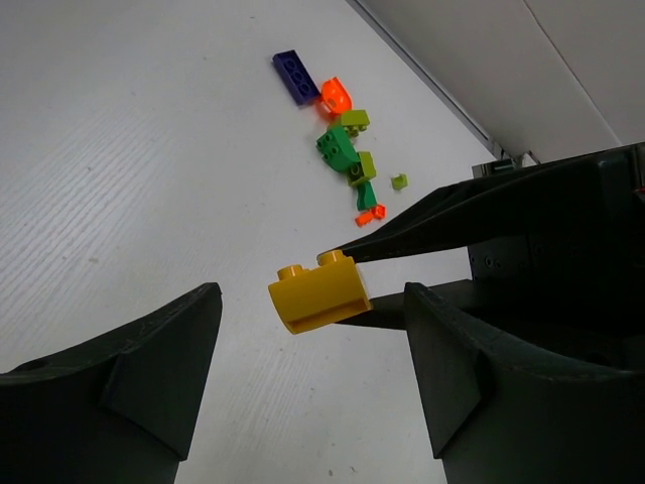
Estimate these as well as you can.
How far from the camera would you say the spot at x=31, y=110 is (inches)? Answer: 12.1
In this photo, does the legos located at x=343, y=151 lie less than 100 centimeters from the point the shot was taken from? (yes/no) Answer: Yes
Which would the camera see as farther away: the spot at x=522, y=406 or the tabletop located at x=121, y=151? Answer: tabletop located at x=121, y=151
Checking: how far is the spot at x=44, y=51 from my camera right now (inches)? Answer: 12.8
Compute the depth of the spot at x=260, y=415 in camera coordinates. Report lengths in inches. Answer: 13.8
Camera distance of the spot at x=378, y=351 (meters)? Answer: 0.443
